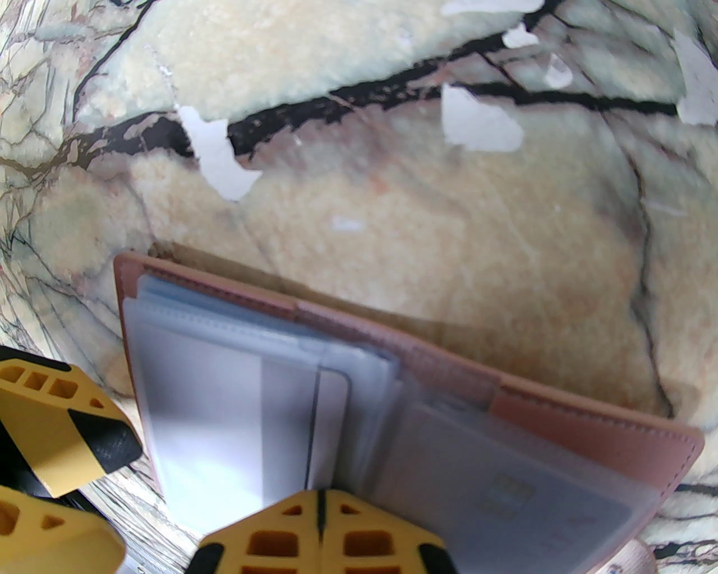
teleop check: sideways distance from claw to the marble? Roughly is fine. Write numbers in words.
Right by four centimetres
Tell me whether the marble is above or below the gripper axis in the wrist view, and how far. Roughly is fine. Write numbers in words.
Up by six centimetres
